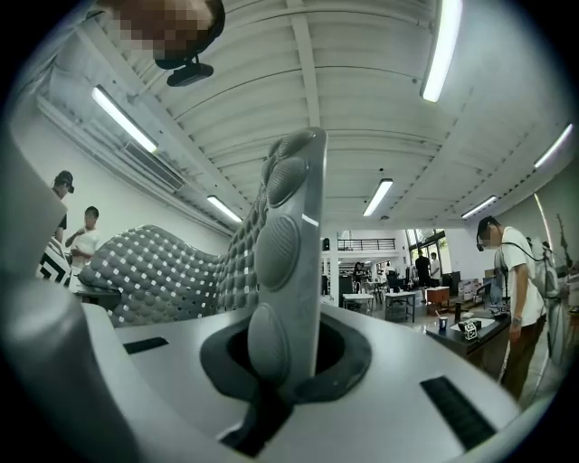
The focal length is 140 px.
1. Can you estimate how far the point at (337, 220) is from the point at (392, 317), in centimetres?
I get 281.9 centimetres.
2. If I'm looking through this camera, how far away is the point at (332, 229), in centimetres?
The point at (332, 229) sits about 358.7 centimetres away.
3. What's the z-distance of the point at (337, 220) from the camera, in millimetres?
Close to 3566 millimetres.
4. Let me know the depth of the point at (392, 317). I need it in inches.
98.5 inches from the camera.
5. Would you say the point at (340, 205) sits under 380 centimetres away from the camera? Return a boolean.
true
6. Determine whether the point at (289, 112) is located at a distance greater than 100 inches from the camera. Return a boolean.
false
